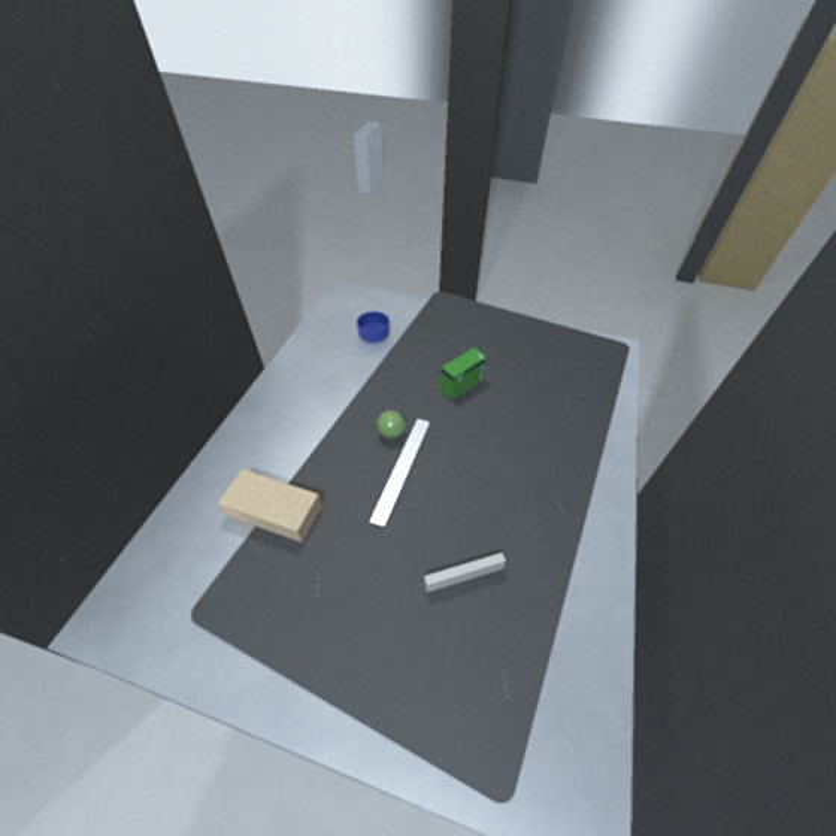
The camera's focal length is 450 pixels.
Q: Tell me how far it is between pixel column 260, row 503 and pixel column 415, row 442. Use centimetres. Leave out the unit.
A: 22.2
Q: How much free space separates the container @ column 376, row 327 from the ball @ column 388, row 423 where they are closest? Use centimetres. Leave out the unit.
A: 18.5
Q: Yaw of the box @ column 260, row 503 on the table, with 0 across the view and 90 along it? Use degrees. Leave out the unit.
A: 20
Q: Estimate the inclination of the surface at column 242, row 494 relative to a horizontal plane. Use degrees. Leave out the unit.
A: 0
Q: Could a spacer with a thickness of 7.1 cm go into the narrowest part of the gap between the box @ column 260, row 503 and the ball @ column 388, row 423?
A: Yes.
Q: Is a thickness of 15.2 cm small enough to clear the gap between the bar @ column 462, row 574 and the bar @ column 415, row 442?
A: No.
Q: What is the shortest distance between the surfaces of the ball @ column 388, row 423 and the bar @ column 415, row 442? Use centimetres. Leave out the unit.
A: 1.2
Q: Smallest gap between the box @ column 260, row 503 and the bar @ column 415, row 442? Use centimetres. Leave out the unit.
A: 6.8
